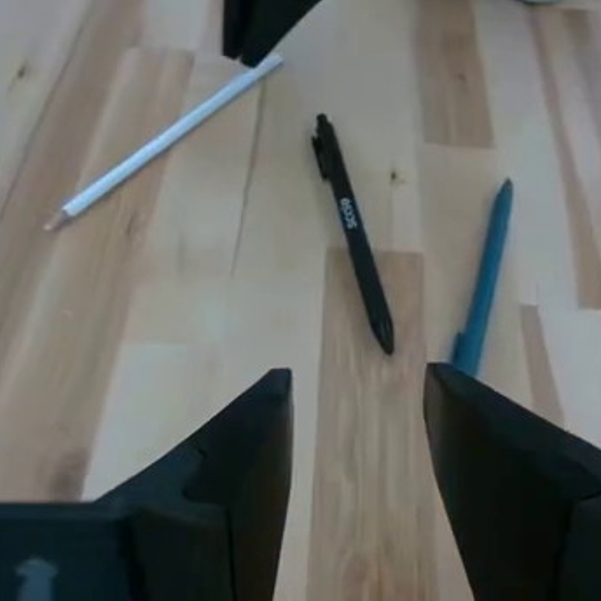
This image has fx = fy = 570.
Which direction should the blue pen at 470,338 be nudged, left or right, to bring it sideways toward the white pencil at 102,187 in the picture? Left.
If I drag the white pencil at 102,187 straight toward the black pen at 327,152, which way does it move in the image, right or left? Right.
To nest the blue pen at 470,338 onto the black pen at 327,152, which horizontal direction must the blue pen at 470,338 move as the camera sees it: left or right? Left.
